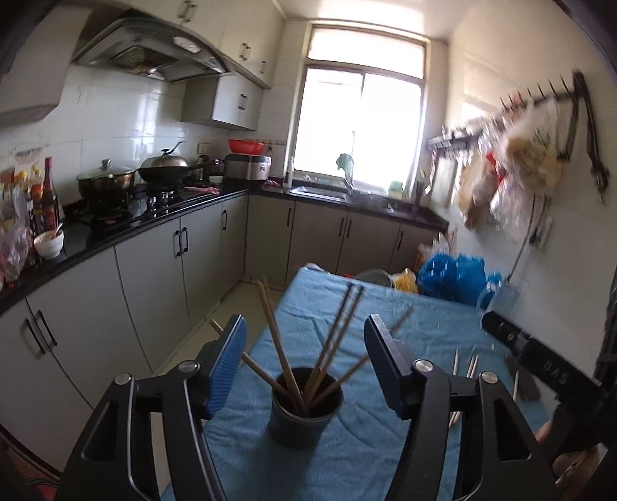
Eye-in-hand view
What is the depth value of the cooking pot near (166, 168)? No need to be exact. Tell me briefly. About 991 mm from the camera.
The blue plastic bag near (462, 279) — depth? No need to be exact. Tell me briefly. 782 mm from the camera.
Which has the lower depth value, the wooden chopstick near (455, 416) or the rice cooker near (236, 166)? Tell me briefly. Should be the wooden chopstick.
